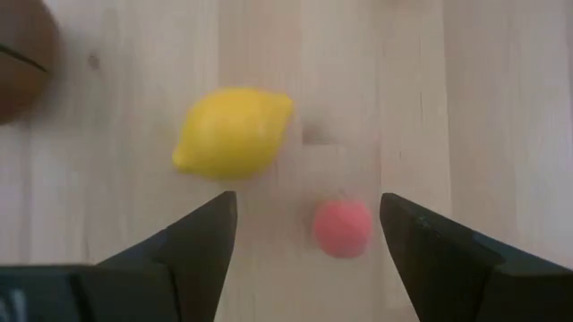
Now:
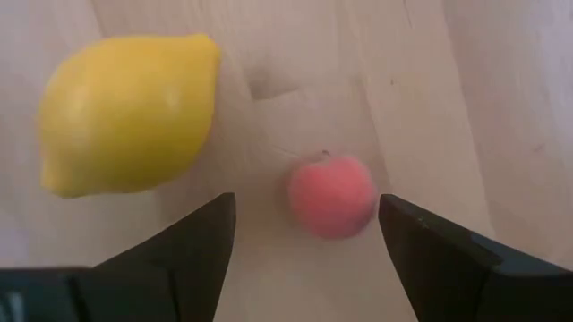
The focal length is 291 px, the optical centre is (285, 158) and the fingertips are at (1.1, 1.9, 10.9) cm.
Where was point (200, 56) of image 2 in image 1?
[280, 108]
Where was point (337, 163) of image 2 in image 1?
[349, 200]
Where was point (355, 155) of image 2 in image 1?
[364, 199]
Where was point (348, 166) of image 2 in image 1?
[357, 204]
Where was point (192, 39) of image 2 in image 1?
[278, 96]
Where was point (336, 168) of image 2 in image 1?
[350, 206]
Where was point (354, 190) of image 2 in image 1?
[361, 224]
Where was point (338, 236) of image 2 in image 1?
[343, 255]
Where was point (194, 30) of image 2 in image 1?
[279, 91]
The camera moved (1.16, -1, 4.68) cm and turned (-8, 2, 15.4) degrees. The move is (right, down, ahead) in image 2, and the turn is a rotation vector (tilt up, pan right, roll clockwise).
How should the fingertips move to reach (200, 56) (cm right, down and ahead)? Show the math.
Same point in image 1: (280, 108)
Lens distortion: small
Without the rotation = (280, 108) rotated by (8, -2, -15.4) degrees = (250, 70)
Parallax in x = 250 - 200 = 50 px
Pixels from centre = 250 - 285 = -35 px
Depth = (focal length · move right - pixels from centre · move ahead) / parallax = (291 · 1.16 - (-35) · 4.68) / 50 = (337.56 - (-163.8)) / 50 = 501.36 / 50 = 10.0 cm
Right of the camera = (x - centre x) · depth / focal length = (200 - 285) · 10.0 / 291 = -2.9 cm
Down from the camera = (y - centre y) · depth / focal length = (56 - 158) · 10.0 / 291 = -3.5 cm
Offset = (right, down, depth) - fingertips = (-2.9, -3.5, 10.0) - (1.1, 1.9, 10.9) = (-4.0, -5.4, -0.9) cm
Between the fingers? no
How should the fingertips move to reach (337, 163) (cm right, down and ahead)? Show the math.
Same point in image 1: (349, 200)
Lens distortion: small
Without the rotation = (349, 200) rotated by (8, -2, -15.4) degrees = (341, 143)
Parallax in y = 143 - 163 = -20 px
Pixels from centre = 143 - 158 = -15 px
Depth = (focal length · move down - pixels from centre · move ahead) / parallax = (291 · (-1) - (-15) · 4.68) / (-20) = (-291 - (-70.2)) / (-20) = -220.8 / (-20) = 11.0 cm
Right of the camera = (x - centre x) · depth / focal length = (337 - 285) · 11.0 / 291 = 2.0 cm
Down from the camera = (y - centre y) · depth / focal length = (163 - 158) · 11.0 / 291 = 0.2 cm
Offset = (right, down, depth) - fingertips = (2.0, 0.2, 11.0) - (1.1, 1.9, 10.9) = (0.9, -1.7, 0.1) cm
Between the fingers? maybe
